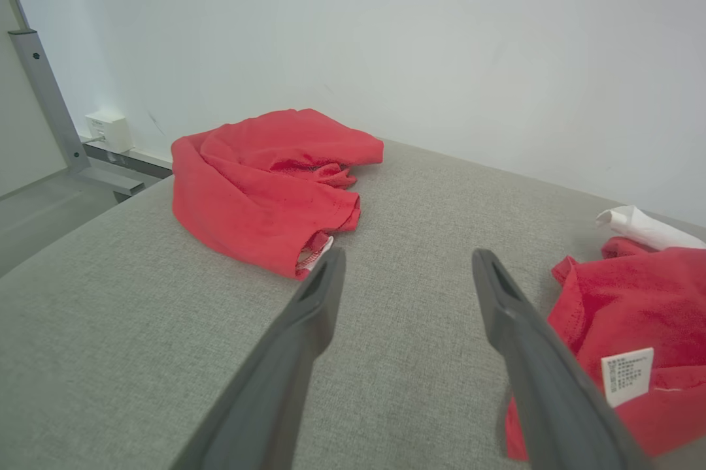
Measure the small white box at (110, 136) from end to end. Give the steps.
True span ≈ 10.2 cm
Opposite edges: (102, 111), (116, 152)
Apparent span = √((116 - 102)² + (152 - 111)²) = 43 px
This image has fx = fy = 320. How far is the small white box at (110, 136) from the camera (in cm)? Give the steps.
Distance from the camera = focal length · true span / apparent span = 320 · 10.2 / 43 = 75.9 cm
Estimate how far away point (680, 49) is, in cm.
46.8
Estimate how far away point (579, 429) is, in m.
0.054
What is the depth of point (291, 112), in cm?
38.3
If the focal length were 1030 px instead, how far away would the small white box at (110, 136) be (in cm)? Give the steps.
Distance from the camera = focal length · true span / apparent span = 1030 · 10.2 / 43 = 244.3 cm
